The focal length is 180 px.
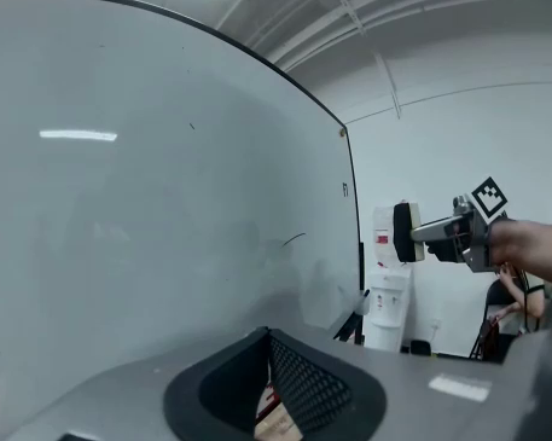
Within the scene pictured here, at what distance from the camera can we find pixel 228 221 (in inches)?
11.91

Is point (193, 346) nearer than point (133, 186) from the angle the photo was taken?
No

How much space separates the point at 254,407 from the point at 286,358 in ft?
0.14

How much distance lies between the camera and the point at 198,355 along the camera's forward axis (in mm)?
228

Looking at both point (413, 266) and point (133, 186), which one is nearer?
point (133, 186)

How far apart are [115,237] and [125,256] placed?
0.03m

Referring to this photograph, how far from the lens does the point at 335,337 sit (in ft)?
1.99

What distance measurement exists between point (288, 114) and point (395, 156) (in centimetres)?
134.5

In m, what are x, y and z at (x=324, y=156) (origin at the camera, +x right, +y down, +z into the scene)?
(0.170, -0.226, 0.625)

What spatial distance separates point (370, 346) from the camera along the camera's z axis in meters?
1.25

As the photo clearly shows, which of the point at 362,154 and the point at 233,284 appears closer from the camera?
the point at 233,284

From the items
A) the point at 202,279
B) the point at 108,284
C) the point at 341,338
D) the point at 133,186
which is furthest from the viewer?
the point at 341,338

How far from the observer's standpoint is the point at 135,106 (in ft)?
0.63

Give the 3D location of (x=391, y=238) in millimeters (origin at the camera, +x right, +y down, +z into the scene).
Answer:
(845, 117, 1217)

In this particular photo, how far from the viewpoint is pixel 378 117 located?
1.44 metres

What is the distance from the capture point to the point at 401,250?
1.041ft

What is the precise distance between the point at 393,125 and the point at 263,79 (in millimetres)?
1476

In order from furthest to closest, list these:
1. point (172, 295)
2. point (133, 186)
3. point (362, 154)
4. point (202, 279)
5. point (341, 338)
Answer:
point (362, 154) > point (341, 338) > point (202, 279) > point (172, 295) > point (133, 186)

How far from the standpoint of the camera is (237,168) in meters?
0.33

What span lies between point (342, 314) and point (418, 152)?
1403 mm

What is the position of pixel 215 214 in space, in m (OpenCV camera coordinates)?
(-0.097, -0.011, 0.283)

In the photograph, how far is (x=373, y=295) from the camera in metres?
1.27

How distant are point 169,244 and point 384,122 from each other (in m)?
1.85
